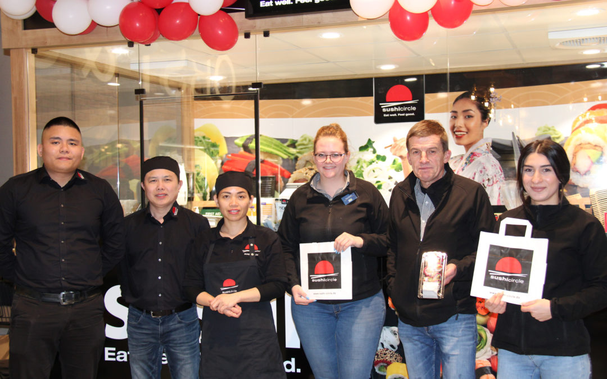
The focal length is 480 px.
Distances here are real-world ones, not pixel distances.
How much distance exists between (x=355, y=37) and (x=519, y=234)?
9.50ft

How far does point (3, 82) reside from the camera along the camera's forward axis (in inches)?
217

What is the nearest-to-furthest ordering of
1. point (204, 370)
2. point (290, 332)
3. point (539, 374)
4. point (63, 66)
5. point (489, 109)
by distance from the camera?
1. point (539, 374)
2. point (204, 370)
3. point (290, 332)
4. point (489, 109)
5. point (63, 66)

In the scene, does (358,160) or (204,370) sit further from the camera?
(358,160)

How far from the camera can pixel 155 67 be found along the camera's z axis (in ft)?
16.0

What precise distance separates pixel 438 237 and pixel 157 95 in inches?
139

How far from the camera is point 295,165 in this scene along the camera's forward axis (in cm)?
518

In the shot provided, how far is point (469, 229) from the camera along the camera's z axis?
2314 mm

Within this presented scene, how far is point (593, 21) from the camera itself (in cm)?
386

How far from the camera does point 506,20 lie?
4008 millimetres

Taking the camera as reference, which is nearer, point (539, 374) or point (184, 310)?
point (539, 374)

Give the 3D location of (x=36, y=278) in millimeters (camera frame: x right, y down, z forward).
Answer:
(-1479, 495, 2674)

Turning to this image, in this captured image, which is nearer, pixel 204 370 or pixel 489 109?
pixel 204 370

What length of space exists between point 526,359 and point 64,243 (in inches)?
95.3

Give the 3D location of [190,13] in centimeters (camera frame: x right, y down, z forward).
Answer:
(-91, -141, 386)

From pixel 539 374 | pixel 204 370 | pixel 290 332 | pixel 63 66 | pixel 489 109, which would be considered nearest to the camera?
pixel 539 374

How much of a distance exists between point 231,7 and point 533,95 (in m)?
2.73

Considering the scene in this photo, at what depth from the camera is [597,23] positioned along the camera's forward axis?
387 cm

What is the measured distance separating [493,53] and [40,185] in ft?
12.0

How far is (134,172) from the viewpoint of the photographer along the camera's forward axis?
513cm

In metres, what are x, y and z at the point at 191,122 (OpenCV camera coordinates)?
(-1.12, -0.68, 4.84)

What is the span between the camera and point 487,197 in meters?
2.35

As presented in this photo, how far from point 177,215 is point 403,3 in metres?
2.16
